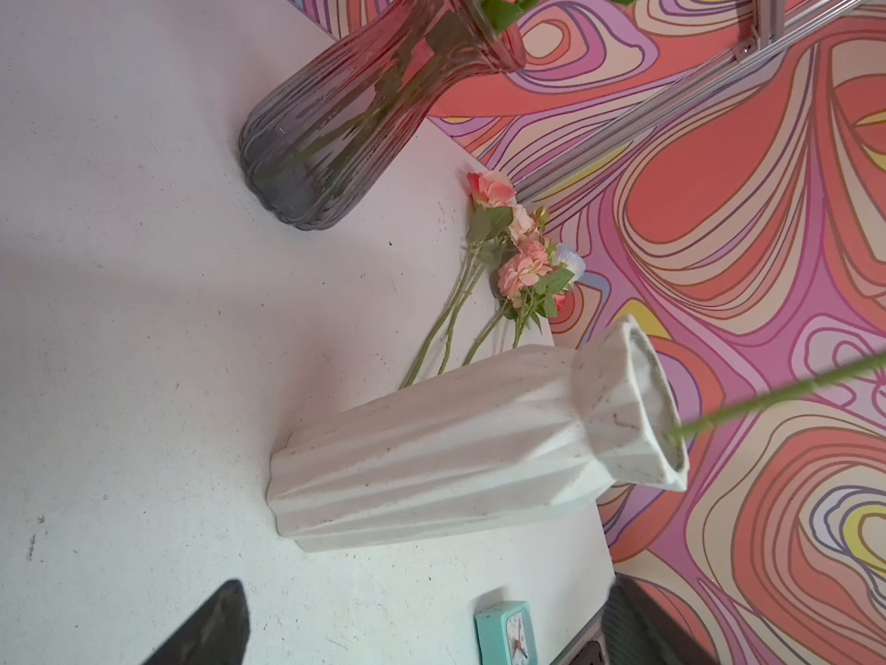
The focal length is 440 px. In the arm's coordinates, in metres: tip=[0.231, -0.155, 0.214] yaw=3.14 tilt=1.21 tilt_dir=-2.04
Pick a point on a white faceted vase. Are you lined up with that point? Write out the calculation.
White faceted vase: at (508, 440)
Spot straight below the gripper: (88, 623)
Error right in the image ≈ 0.080 m
Error up in the image ≈ 0.062 m
Image right, in the arm's axes = (cos(yaw), sin(yaw)) = (cos(3.14), sin(3.14)) = (-1.000, 0.002)
Image up, in the arm's axes = (-sin(yaw), cos(yaw)) = (-0.002, -1.000)
Move = error right × image right + error up × image up = 0.080 × (-1.000, 0.002) + 0.062 × (-0.002, -1.000) = (-0.080, -0.062) m
Target = tip + move = (0.231, -0.155) + (-0.080, -0.062) = (0.151, -0.217) m
Distance to move = √((-0.080)² + (-0.062)²) = 0.101 m
Lined up (within 0.02 m)? 0.101 ≥ 0.02, so no
